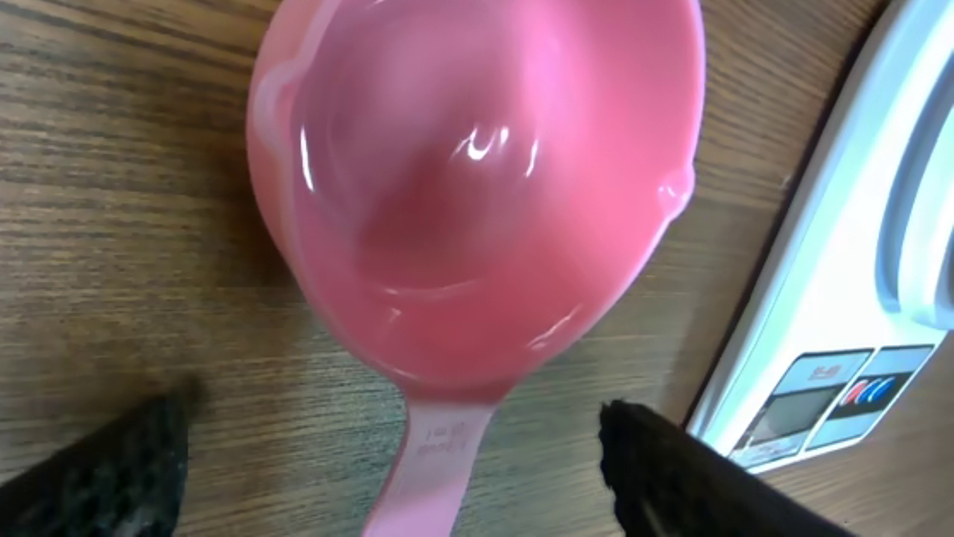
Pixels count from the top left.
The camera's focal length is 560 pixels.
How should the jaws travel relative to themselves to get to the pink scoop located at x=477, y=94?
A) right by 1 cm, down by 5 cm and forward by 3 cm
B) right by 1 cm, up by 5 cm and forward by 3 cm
B)
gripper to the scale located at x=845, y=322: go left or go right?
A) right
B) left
A)
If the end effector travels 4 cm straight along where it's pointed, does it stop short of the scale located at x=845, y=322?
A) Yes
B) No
A)
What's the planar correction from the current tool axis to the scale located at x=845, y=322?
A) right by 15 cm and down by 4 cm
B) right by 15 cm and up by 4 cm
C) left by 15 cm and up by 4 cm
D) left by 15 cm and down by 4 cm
A)
